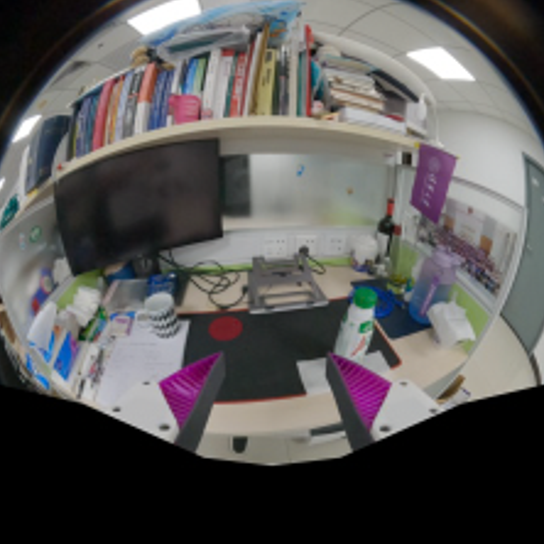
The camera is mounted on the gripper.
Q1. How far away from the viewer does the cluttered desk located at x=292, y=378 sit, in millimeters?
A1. The cluttered desk located at x=292, y=378 sits about 410 millimeters away.

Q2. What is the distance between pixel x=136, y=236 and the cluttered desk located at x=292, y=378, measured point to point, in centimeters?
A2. Just about 57.0 centimeters.

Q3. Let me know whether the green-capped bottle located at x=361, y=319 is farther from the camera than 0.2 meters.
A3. yep

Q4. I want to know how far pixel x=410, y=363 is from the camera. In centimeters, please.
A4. That's 39.7 centimeters.

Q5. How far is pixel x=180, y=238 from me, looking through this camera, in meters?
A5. Close to 0.610 meters.

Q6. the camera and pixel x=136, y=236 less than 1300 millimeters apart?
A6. yep

